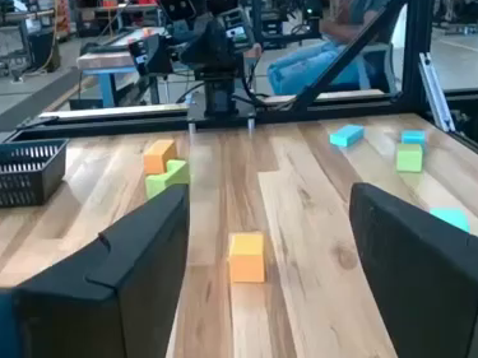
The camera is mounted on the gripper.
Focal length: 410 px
In the photo, the yellow-green block located at column 177, row 175 is found to the left of the gripper.
The end effector points straight at the orange cube located at column 245, row 256 after shifting one centimetre to the left and seventeen centimetres down.
The distance between the lens and the orange cube located at column 245, row 256 is thirty-six centimetres.
